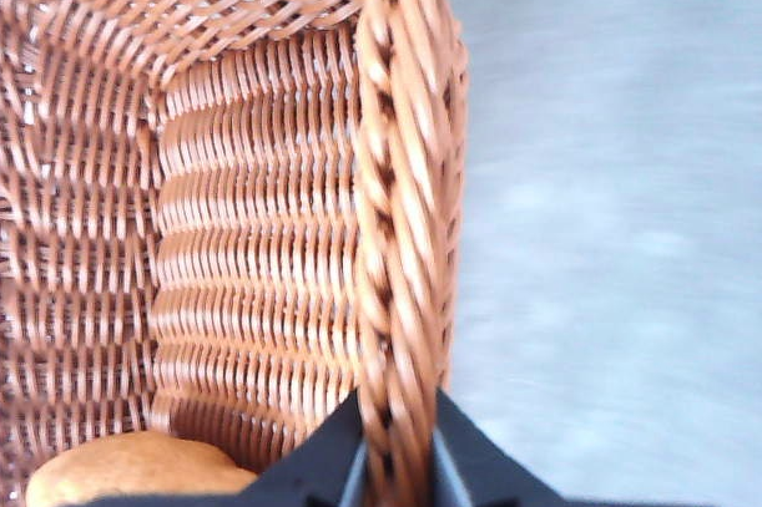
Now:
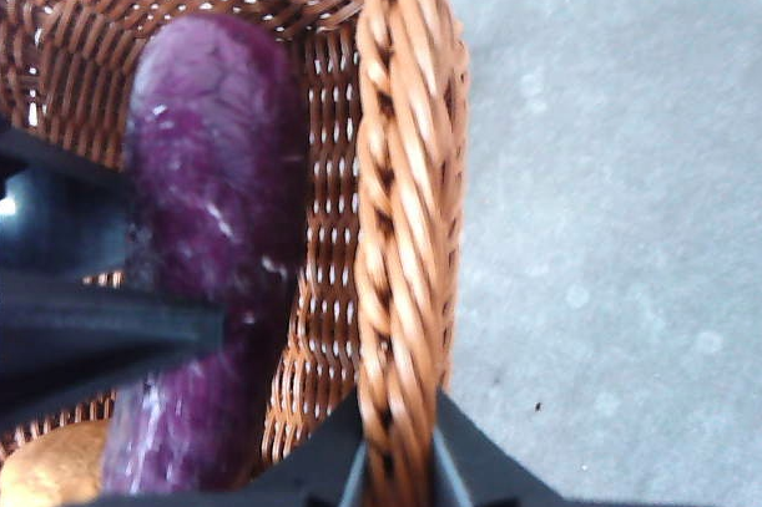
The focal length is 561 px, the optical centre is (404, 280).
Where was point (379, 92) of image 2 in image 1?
moved
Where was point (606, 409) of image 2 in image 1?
[544, 322]
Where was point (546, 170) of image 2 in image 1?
[489, 52]
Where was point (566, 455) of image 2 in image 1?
[501, 371]
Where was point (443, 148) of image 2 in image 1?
moved
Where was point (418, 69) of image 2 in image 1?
moved
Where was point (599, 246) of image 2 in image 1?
[543, 140]
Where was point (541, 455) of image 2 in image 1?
[476, 371]
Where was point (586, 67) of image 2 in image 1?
out of view
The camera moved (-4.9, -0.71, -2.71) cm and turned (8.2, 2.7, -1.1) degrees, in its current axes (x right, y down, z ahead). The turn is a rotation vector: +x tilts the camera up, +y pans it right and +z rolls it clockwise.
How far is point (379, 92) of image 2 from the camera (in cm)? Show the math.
In image 1: it moved, so can't triangulate
Depth by eye ≈ 10.3 cm
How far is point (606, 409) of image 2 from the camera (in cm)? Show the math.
In image 1: (544, 322)
Lens distortion: small
Corrected for the turn = (544, 322) rotated by (-8.2, -2.7, 1.1) degrees = (517, 406)
Disparity in x = 517 - 606 = -89 px
Pixels from centre = 517 - 404 = 113 px
Depth = (focal length * move right - pixels from centre * move ahead) / disparity = (561 * (-4.9) - 113 * (-2.71)) / (-89) = (-2748.9 - (-306.23)) / (-89) = -2442.67 / (-89) = 27.4 cm
